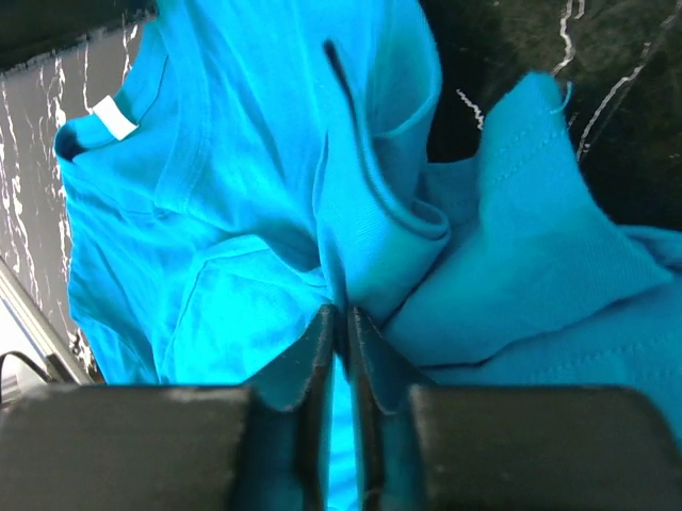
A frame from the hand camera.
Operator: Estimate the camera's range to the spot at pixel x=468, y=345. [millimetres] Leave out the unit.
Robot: 126
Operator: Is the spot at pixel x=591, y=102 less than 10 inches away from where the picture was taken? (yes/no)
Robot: Yes
